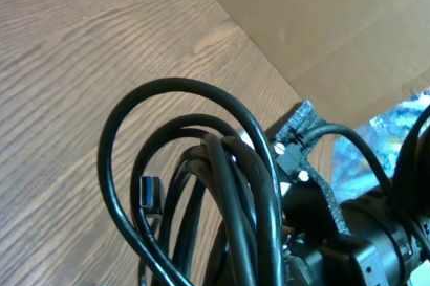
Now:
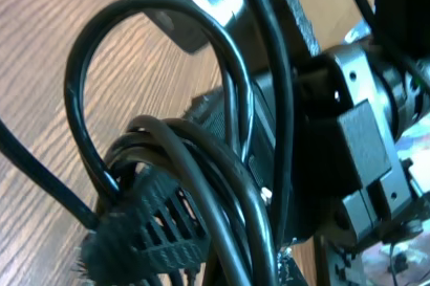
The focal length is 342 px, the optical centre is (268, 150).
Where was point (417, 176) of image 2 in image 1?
[416, 280]
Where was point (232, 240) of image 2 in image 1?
on the gripper
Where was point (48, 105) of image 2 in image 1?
hidden
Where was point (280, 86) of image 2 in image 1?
moved
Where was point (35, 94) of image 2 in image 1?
[97, 110]
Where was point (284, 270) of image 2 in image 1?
on the gripper
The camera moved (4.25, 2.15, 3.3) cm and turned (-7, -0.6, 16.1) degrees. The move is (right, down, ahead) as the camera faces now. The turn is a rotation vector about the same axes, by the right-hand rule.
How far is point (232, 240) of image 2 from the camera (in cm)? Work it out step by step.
In image 1: it moves with the camera, so can't triangulate
Estimated depth ≈ 6.9 cm
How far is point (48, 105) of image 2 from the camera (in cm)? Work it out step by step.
In image 1: hidden, so can't triangulate
Estimated depth ≈ 36.9 cm
